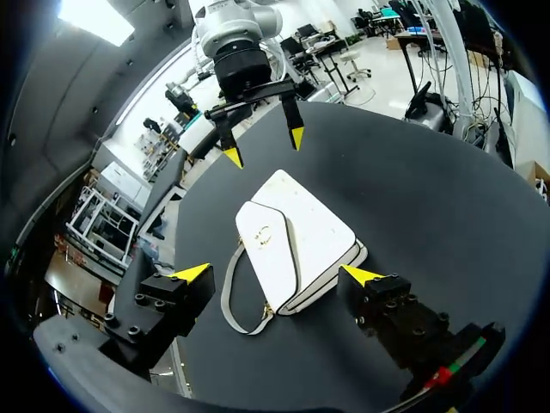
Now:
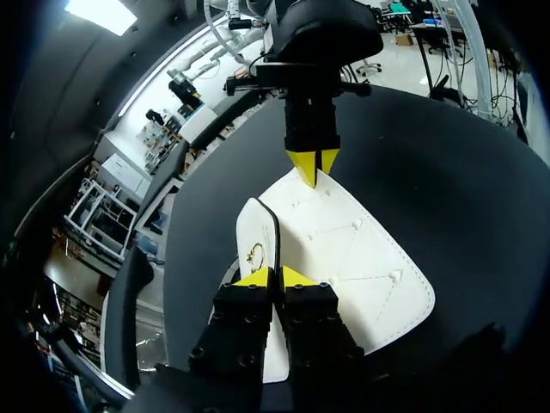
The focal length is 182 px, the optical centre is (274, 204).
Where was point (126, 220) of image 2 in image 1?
[127, 227]
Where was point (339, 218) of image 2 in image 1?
[296, 213]
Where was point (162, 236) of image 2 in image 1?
[165, 240]
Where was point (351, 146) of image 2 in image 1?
[319, 161]
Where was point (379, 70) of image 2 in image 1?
[368, 76]
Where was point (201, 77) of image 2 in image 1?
[197, 87]
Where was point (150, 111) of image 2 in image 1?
[147, 119]
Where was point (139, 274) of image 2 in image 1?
[146, 275]
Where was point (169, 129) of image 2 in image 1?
[166, 137]
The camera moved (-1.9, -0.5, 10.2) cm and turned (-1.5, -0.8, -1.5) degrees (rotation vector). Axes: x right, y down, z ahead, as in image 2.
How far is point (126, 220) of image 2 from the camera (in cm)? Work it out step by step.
Same point in image 1: (127, 227)
Lens distortion: too large to triangulate
Depth ≈ 278.2 cm
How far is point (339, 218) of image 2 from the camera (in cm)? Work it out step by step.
Same point in image 1: (296, 213)
Lens distortion: small
With the camera's turn undone = (296, 213) rotated by (1.5, 0.8, 1.5) degrees = (298, 209)
Parallax in x = 298 - 339 = -41 px
Pixels from centre = 298 - 274 = 24 px
Depth = (focal length · move right - pixels from centre · move ahead) / parallax = (182 · (-1.9) - 24 · 10.2) / (-41) = (-345.8 - 244.8) / (-41) = -590.6 / (-41) = 14.4 cm
